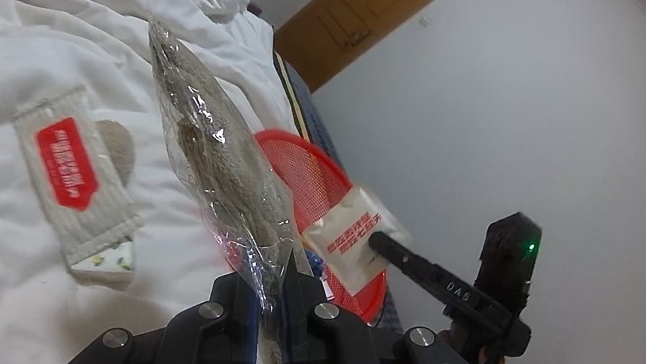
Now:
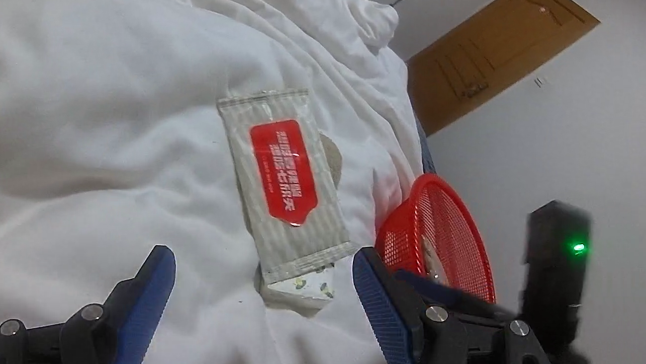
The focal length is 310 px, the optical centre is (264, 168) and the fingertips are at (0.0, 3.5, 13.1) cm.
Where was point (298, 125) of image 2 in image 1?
[74, 120]
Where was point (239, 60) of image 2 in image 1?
[22, 77]
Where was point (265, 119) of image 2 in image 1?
[48, 122]
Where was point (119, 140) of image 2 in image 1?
out of view
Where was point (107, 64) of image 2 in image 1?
out of view
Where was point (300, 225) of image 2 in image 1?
[86, 209]
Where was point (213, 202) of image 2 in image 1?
[9, 203]
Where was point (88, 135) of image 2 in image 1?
out of view
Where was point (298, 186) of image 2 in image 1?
[79, 175]
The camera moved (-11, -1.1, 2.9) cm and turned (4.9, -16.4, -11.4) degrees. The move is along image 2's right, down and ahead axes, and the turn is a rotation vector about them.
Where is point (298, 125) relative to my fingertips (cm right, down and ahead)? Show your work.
In image 1: (74, 120)
Lens distortion: too large to triangulate
Estimated depth: about 23.9 cm
Right of the camera = (x - centre x) * depth / focal length = (298 - 264) * 23.9 / 310 = 2.6 cm
Down from the camera = (y - centre y) * depth / focal length = (125 - 168) * 23.9 / 310 = -3.3 cm
Offset = (right, down, depth) - fingertips = (2.6, -3.3, 23.9) - (0.0, 3.5, 13.1) = (2.6, -6.8, 10.8) cm
Would closing now pinch that exact spot? no
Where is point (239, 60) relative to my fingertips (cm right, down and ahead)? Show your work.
In image 1: (22, 77)
Lens distortion: too large to triangulate
Estimated depth: about 23.6 cm
Right of the camera: about -2.0 cm
Down from the camera: about -8.5 cm
Offset = (right, down, depth) - fingertips = (-2.0, -8.5, 23.6) - (0.0, 3.5, 13.1) = (-2.0, -12.0, 10.5) cm
Would closing now pinch that exact spot? no
